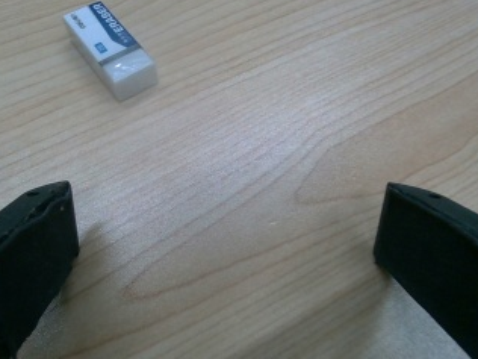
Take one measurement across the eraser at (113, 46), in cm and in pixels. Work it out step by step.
Actual size ~ 1.8 cm
Endpoints: (91, 64), (129, 35)
Size in the image = sqrt((129 - 91)**2 + (64 - 35)**2) = 48 px
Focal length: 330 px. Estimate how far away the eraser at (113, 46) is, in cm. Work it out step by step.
Depth = focal length * actual size / size in the image = 330 * 1.8 / 48 = 12.4 cm
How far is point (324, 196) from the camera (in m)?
0.108
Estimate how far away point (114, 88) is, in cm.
11.8
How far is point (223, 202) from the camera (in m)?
0.107
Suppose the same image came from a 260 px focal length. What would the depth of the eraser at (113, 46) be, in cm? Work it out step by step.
Depth = focal length * actual size / size in the image = 260 * 1.8 / 48 = 9.8 cm
